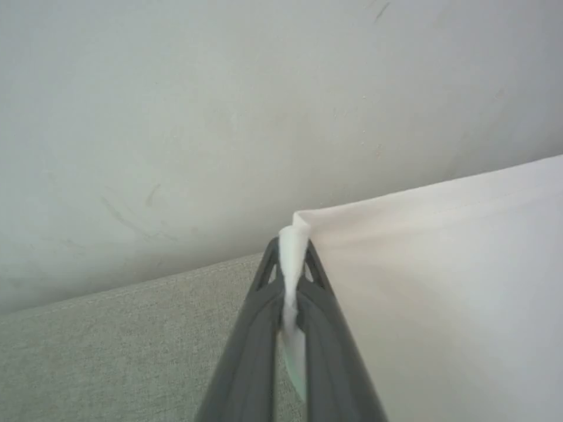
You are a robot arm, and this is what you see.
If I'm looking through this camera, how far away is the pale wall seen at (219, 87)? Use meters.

Somewhere near 0.206 m.

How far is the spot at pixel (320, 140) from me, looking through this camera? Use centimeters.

The camera is 25.8 cm from the spot at pixel (320, 140).

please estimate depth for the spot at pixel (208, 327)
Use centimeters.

19.8 cm, roughly.

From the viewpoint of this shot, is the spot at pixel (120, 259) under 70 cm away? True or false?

true

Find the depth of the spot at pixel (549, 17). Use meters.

It's about 0.204 m away.

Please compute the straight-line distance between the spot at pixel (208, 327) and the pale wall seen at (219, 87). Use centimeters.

That's roughly 16.7 cm.

